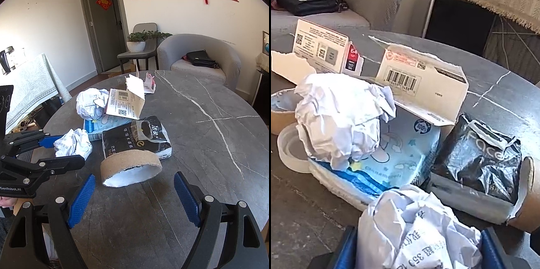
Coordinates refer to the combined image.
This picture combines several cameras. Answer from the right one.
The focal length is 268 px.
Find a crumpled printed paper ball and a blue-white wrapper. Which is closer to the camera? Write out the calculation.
Crumpled printed paper ball: at (417, 250), depth ≈ 9.2 cm
Blue-white wrapper: at (387, 155), depth ≈ 15.6 cm
Depths: 9.2 < 15.6
Closer to the camera: crumpled printed paper ball
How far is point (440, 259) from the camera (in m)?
0.09
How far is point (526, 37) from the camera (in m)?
1.38
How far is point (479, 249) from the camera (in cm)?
11.2
